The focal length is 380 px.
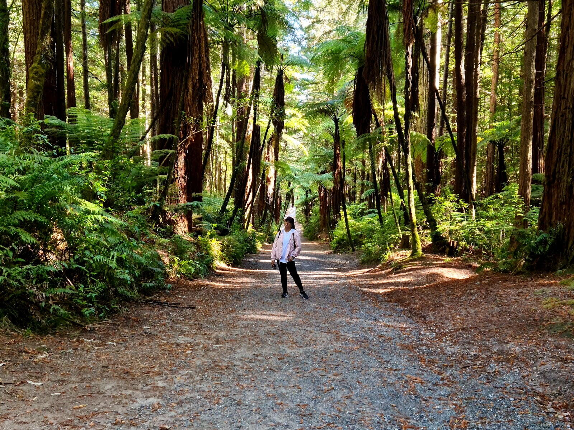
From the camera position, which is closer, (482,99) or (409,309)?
(409,309)

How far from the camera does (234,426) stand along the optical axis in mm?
2479

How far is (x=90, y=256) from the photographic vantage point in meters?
4.37

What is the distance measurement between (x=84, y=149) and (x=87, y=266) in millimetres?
3284

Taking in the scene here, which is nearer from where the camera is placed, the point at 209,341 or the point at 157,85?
the point at 209,341

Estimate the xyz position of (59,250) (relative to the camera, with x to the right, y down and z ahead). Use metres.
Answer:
(-2.50, 0.39, 4.21)

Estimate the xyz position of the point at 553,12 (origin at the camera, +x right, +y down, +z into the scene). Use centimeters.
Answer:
(1117, -848, 1608)

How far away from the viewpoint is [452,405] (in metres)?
2.87

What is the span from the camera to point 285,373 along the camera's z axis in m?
3.39

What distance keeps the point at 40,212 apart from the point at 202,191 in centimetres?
699

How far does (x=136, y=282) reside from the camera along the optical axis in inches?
223

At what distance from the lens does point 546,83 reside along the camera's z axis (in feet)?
46.2

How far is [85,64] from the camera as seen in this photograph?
11.6 m

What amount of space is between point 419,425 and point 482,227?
7.71 metres

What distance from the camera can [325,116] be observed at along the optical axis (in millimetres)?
16969

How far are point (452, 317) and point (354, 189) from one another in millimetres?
26948

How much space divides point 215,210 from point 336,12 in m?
18.7

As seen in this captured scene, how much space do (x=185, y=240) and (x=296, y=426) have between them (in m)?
6.82

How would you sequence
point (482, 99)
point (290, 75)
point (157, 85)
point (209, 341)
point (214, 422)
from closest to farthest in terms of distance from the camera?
point (214, 422) < point (209, 341) < point (157, 85) < point (290, 75) < point (482, 99)

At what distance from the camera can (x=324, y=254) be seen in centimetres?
1919

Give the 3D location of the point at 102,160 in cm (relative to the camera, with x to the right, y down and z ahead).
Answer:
(-294, -87, 612)

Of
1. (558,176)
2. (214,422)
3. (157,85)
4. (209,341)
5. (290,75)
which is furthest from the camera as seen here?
(290,75)
